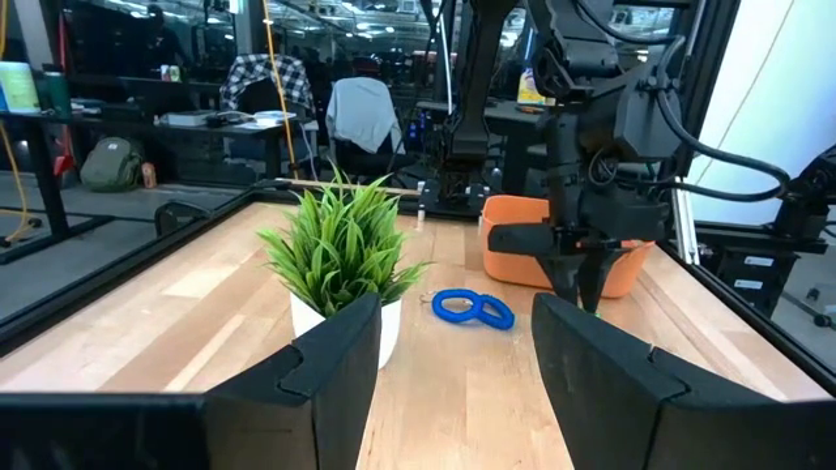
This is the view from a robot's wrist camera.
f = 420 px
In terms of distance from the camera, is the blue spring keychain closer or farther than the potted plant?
Farther.
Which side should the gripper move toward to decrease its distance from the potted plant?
Left.
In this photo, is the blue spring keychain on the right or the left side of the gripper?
Right.
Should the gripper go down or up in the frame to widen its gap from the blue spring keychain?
Up.
